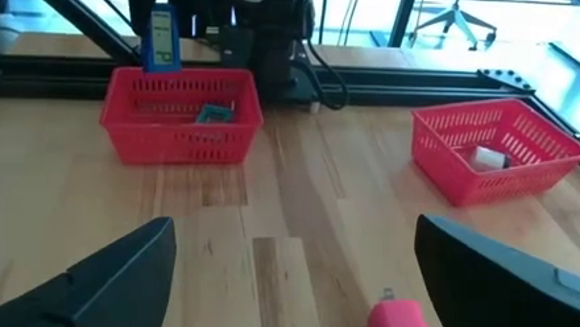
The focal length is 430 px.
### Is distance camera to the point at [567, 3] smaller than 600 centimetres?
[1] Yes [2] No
1

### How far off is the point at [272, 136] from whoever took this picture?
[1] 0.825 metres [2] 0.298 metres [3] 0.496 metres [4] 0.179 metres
3

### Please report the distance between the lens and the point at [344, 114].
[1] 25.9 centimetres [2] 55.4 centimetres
2

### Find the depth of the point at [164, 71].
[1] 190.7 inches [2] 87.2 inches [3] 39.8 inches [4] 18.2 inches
4

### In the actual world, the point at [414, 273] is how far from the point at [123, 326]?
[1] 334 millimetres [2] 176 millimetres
1

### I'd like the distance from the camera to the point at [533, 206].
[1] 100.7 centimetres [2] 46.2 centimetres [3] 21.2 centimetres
2

